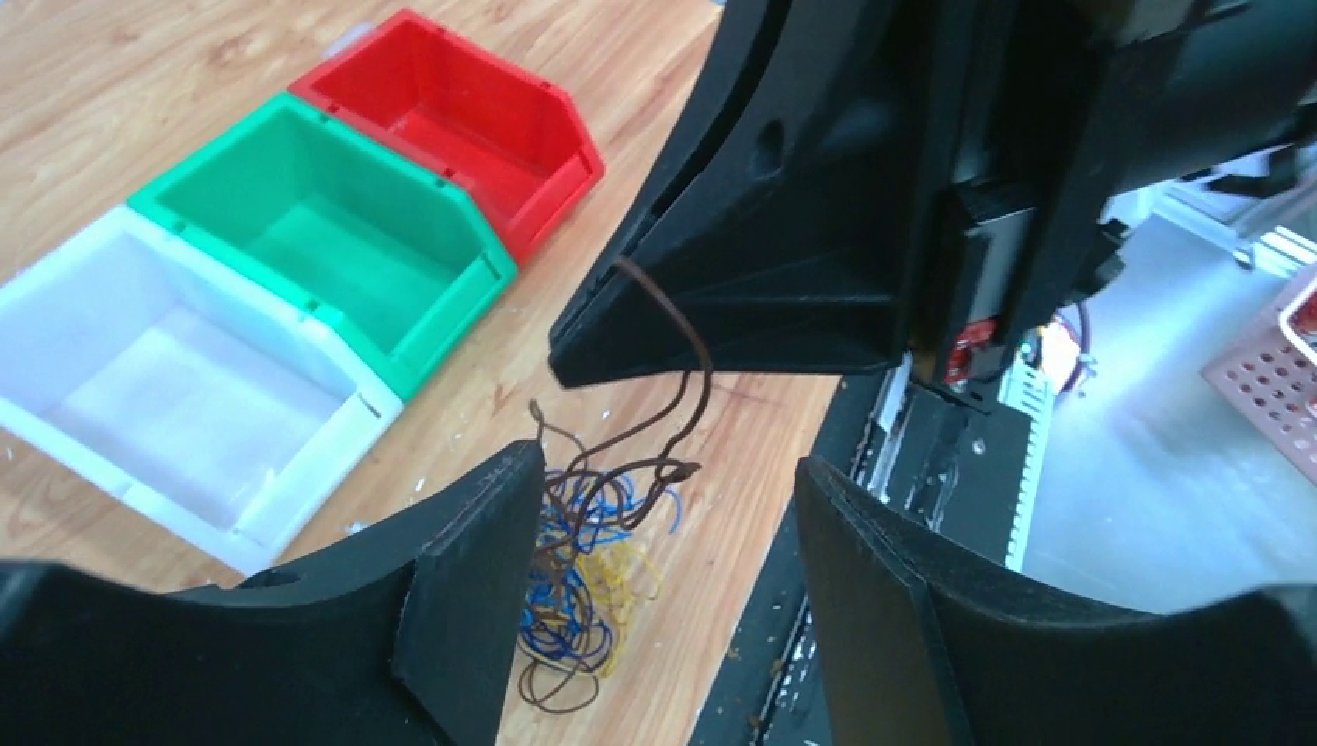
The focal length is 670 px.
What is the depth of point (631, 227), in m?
0.138
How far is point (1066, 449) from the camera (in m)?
0.524
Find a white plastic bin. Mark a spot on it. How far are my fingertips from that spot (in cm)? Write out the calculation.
Where the fingertips would meet: at (667, 463), depth ≈ 14.9 cm
White plastic bin: at (190, 392), depth ≈ 40.2 cm
Ahead = object depth - fingertip depth = 40.2 - 14.9 = 25.3 cm
Right of the fingertips ≈ -29.0 cm
Down from the fingertips ≈ -1.1 cm
Straight-line distance = sqrt(ahead^2 + right^2 + down^2) = sqrt(25.3^2 + (-29.0)^2 + (-1.1)^2) = 38.5 cm
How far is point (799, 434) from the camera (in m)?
0.482
